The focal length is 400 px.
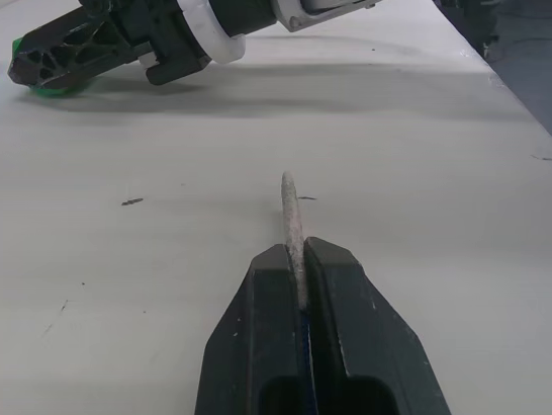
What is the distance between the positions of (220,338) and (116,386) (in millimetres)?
41

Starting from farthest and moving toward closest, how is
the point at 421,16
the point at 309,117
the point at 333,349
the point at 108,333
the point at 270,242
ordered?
the point at 421,16 > the point at 309,117 > the point at 270,242 > the point at 108,333 > the point at 333,349

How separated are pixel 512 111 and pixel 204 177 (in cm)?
14.6

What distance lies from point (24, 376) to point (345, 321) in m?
0.081

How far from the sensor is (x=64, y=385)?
91 mm

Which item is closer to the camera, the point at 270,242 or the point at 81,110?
the point at 270,242

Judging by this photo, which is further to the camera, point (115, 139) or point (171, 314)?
point (115, 139)

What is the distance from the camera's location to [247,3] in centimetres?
17.5

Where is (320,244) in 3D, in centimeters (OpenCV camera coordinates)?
(1.0, 0.9, 9.4)

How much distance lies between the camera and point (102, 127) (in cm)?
18.7

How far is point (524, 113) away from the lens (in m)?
0.188

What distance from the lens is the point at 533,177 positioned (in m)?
0.151

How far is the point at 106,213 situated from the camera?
139mm

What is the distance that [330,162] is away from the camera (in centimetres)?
15.9

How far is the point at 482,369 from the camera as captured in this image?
94 millimetres

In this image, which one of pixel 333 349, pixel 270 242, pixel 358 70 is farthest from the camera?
pixel 358 70

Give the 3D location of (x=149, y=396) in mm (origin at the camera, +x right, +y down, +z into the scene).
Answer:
(-29, 43, 89)

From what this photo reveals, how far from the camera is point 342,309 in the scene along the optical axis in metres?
0.069

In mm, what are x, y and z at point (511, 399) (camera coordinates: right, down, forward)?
(52, 43, 89)

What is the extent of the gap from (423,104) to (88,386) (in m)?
0.182

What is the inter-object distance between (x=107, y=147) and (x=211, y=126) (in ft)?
0.154

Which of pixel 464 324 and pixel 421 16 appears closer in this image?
pixel 464 324

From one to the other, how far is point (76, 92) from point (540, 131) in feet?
0.758
